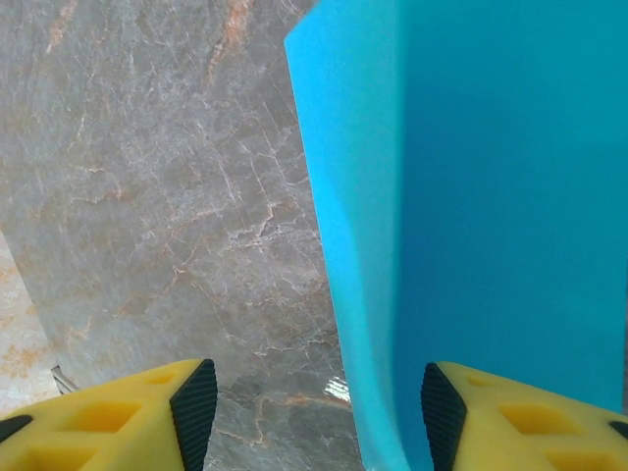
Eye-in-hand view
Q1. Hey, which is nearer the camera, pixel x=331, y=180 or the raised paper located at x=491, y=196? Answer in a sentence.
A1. Of pixel x=331, y=180 and the raised paper located at x=491, y=196, nearest the camera position is the raised paper located at x=491, y=196.

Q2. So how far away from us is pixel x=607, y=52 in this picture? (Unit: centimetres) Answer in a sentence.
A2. Relative to the camera, pixel x=607, y=52 sits at a depth of 8.2 centimetres.

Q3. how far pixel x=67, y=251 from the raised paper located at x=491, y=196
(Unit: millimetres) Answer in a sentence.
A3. The straight-line distance between pixel x=67, y=251 and the raised paper located at x=491, y=196 is 389 millimetres.

